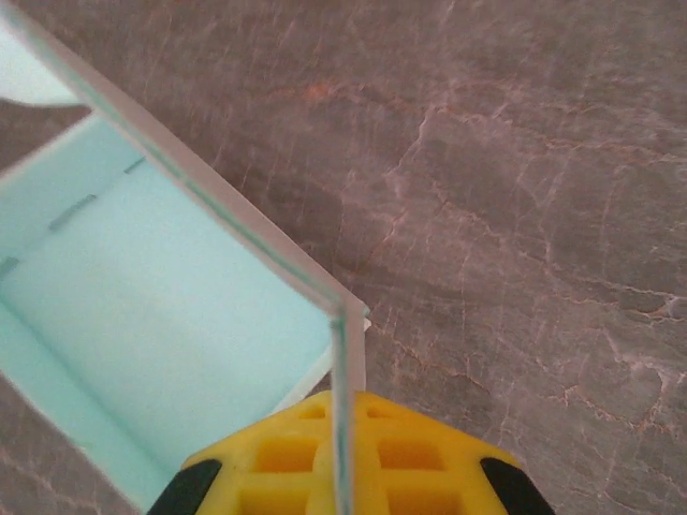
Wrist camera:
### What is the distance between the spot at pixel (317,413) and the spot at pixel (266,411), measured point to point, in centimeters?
approx. 12.7 cm

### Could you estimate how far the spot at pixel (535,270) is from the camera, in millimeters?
approx. 193 mm

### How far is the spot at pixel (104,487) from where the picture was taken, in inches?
approx. 8.7 in

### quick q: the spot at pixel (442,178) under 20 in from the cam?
yes

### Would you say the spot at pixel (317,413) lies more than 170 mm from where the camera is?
no

